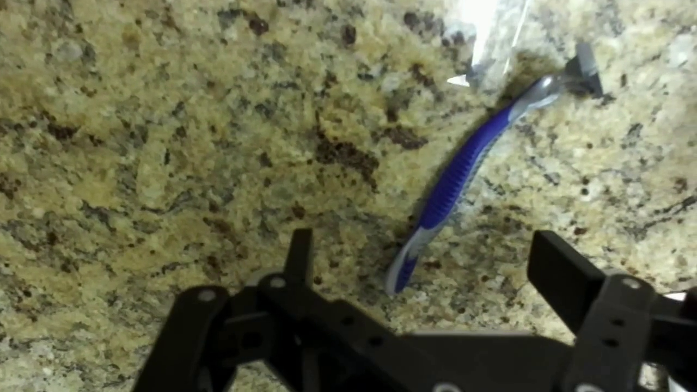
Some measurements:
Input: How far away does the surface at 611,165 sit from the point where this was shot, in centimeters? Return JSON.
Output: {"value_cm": 17.0}
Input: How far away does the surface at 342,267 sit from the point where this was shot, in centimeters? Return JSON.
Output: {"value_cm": 19.1}
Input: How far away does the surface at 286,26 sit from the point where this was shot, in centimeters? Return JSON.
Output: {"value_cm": 15.6}
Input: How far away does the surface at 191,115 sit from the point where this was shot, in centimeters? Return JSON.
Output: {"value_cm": 16.9}
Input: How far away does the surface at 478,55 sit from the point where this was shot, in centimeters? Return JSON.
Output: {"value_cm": 15.7}
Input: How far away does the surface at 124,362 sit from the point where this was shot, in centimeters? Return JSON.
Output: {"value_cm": 21.7}
